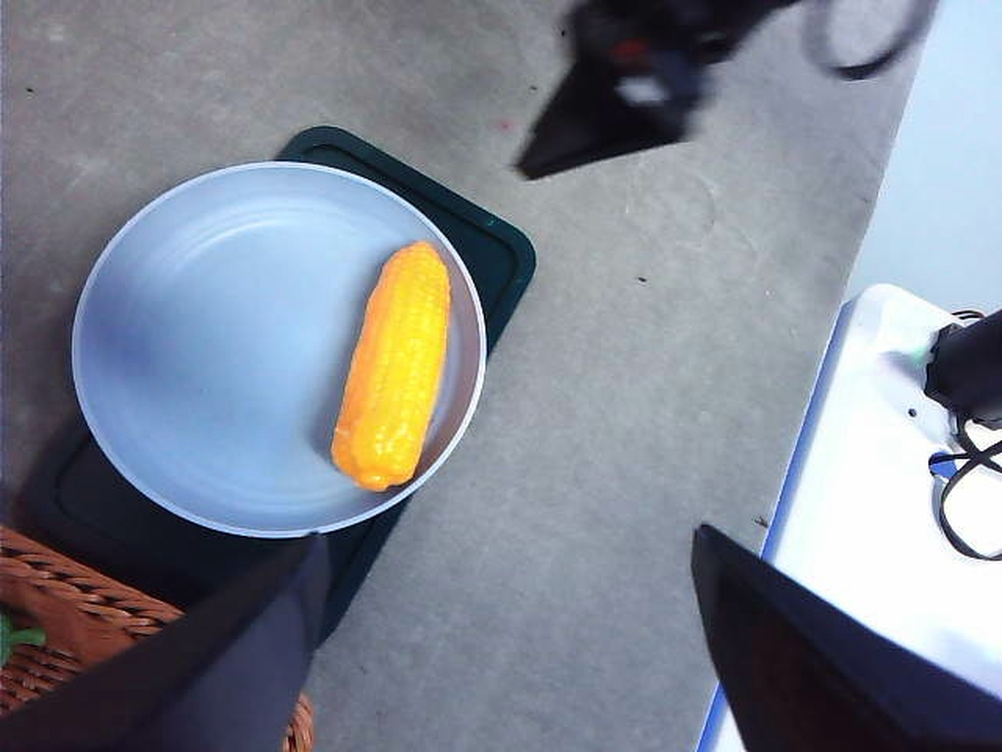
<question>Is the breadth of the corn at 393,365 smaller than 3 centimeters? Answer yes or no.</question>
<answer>No.</answer>
